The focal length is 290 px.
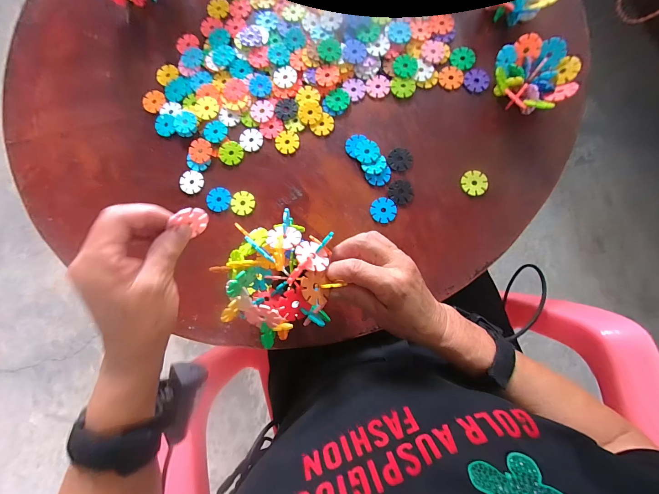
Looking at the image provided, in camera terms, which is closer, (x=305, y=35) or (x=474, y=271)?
(x=474, y=271)

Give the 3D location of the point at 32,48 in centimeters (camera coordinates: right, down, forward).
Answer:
(-44.2, -29.5, 43.3)

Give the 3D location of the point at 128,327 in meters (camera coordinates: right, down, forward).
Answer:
(-0.140, 0.056, 0.202)

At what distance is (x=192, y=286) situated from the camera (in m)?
0.373

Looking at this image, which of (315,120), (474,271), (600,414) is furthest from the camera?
(315,120)

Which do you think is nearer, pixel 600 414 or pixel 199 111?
pixel 600 414

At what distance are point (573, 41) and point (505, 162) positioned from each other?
164 mm

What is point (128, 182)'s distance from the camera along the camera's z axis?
395 millimetres

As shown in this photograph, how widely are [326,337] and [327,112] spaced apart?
29.1 centimetres

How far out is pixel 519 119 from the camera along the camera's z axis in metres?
0.368

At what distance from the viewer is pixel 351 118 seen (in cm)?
38.6

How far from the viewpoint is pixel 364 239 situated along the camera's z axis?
0.264 metres

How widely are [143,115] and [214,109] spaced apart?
105 mm

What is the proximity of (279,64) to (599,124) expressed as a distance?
91.2 cm

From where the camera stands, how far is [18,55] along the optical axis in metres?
0.432

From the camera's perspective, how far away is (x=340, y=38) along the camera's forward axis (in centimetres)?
39.1

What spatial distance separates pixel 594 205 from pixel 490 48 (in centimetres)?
70.6

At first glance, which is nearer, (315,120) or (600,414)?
(600,414)

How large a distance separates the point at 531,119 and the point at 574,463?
36.1 cm

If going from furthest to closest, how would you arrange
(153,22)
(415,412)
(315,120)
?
(153,22) → (315,120) → (415,412)

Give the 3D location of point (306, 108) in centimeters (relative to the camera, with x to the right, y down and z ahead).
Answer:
(-3.1, -18.5, 38.8)

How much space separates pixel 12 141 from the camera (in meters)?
0.413

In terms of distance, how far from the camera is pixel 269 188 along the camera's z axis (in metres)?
0.382
